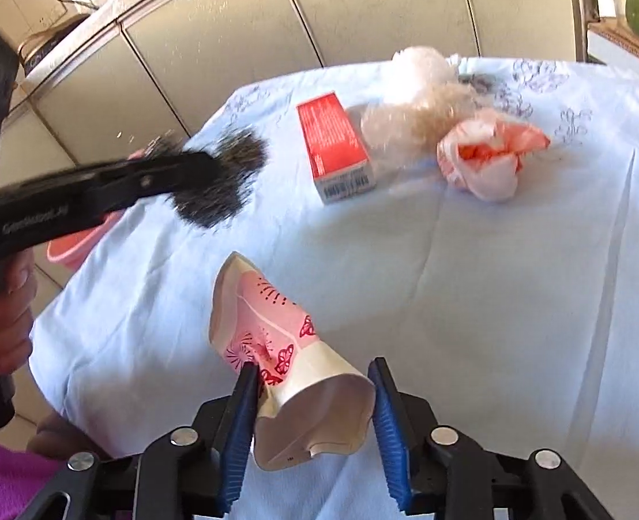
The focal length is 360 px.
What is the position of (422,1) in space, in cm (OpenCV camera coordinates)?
(24.0, -60.3, 64.0)

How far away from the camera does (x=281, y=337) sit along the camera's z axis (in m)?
0.12

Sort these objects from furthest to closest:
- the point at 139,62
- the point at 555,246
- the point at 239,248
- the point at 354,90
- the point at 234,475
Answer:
the point at 139,62, the point at 354,90, the point at 239,248, the point at 555,246, the point at 234,475

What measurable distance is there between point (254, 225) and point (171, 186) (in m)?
0.11

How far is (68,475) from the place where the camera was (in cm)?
5.4

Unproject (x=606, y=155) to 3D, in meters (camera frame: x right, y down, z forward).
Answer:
(0.204, -0.077, 0.183)

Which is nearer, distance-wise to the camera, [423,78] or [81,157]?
[423,78]

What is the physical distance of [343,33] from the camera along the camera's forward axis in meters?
0.71

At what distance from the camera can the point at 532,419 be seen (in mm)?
115

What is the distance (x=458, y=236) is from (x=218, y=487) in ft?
0.58

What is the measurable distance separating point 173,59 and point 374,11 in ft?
1.61

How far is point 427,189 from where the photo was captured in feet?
0.74

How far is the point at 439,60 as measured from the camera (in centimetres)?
25.6

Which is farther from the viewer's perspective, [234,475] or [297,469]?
[297,469]

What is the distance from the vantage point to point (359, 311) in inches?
7.24

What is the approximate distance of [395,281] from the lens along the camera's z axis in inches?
7.43

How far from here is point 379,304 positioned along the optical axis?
18.3cm

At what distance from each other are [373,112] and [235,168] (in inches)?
3.70

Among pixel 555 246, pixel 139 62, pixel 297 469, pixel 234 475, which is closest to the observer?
pixel 234 475

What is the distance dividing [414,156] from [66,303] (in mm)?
343

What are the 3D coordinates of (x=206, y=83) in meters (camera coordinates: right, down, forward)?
(-0.278, -0.445, 0.780)

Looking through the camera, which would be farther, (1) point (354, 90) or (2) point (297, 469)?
(1) point (354, 90)

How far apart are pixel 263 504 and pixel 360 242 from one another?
154 millimetres
